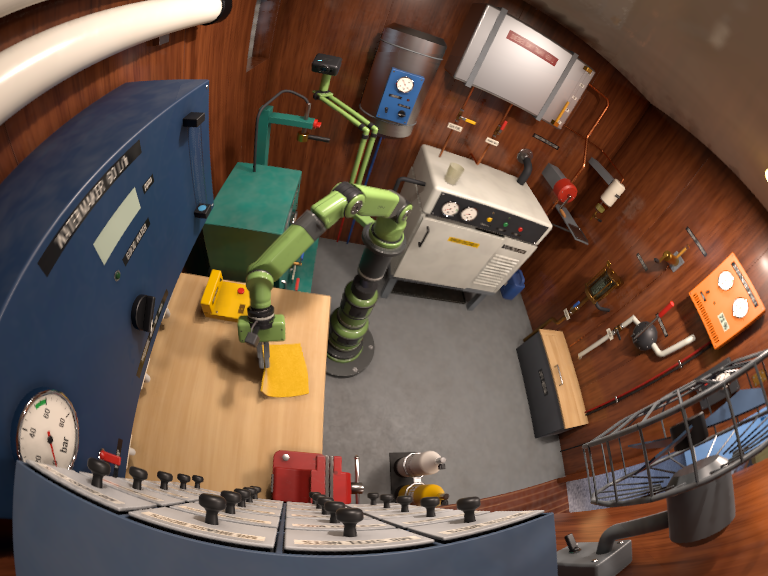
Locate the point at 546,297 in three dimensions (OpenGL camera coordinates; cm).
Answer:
(137.2, -8.0, -228.6)

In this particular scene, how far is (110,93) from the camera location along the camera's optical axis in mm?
286

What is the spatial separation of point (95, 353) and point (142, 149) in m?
0.253

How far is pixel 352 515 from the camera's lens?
0.164 metres

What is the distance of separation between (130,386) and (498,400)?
2065 mm

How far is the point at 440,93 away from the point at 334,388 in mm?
1775

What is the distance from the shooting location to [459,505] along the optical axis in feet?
0.629

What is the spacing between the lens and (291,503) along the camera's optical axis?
1.213 feet

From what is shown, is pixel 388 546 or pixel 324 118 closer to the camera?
pixel 388 546

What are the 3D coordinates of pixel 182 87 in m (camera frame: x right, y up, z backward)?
(-0.327, 0.326, -0.333)

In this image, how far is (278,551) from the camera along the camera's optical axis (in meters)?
0.115

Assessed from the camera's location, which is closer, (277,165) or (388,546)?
(388,546)

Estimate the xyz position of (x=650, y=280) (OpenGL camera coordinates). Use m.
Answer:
(1.642, 0.046, -1.339)

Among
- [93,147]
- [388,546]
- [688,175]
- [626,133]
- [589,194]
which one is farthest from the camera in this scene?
[589,194]

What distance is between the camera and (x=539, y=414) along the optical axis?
1797mm

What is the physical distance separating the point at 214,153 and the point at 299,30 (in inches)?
32.99

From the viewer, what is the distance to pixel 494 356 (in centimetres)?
210.7

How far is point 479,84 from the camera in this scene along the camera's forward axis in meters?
1.163

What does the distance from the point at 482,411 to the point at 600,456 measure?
36.67 inches

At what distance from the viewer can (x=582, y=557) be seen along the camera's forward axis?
18.9cm

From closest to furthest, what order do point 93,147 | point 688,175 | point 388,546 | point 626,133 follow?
1. point 388,546
2. point 93,147
3. point 688,175
4. point 626,133

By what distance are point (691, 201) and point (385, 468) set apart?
2357 millimetres
